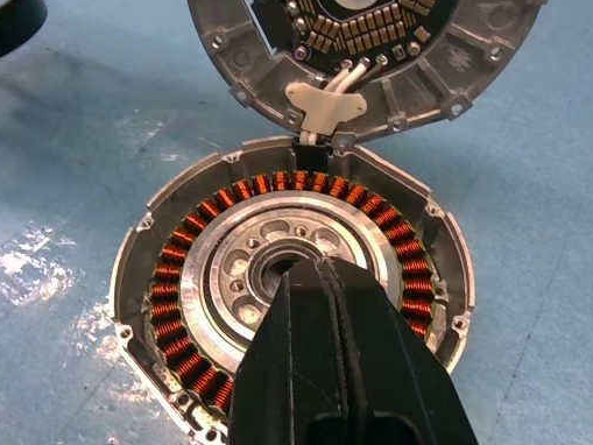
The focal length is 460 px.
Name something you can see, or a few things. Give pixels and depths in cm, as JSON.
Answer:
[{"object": "motor housing", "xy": [239, 270], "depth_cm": 13.1}]

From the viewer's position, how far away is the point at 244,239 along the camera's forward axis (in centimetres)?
13.4

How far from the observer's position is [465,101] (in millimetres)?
132

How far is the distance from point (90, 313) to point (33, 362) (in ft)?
0.078

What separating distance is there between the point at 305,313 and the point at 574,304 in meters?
0.116

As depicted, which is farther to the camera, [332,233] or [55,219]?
[55,219]

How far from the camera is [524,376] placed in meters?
0.139

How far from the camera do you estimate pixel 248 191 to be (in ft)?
0.480

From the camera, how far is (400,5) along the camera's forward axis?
0.125 m

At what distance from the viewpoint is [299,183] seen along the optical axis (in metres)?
0.145

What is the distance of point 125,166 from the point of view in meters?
0.196

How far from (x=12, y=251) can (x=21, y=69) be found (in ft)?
0.376

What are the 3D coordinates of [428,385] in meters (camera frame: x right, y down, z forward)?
(0.018, 0.023, 0.065)

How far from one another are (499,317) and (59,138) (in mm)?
195

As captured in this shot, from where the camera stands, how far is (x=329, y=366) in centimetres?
6.6

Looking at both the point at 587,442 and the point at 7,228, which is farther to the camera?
the point at 7,228

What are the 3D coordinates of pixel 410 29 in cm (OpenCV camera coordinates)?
(3.2, -5.3, 12.8)

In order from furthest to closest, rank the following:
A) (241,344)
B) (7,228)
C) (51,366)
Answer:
(7,228) > (51,366) > (241,344)
